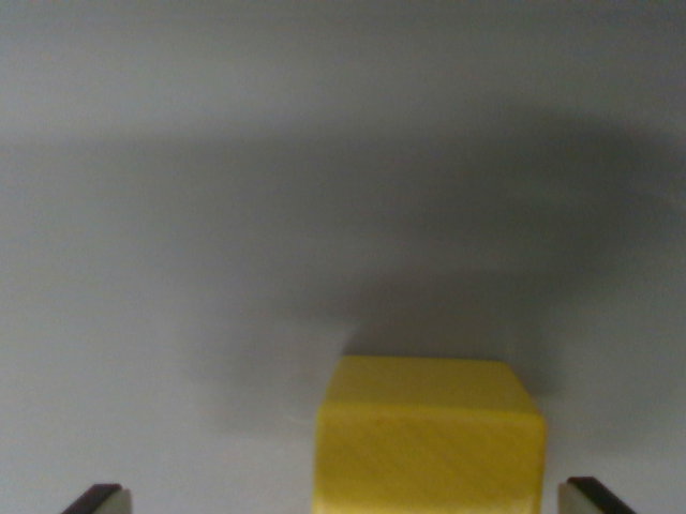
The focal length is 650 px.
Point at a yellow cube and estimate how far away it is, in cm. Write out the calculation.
Position in the image: (422, 436)
Edges: (316, 435), (545, 435)
Span in the image = 545 - 316 = 229 px
Real span ≈ 4.3 cm
Depth = focal length * real span / span in the image = 650 * 4.3 / 229 = 12.2 cm
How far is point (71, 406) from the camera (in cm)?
17.6
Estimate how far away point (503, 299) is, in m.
0.166
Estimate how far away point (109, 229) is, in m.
0.171
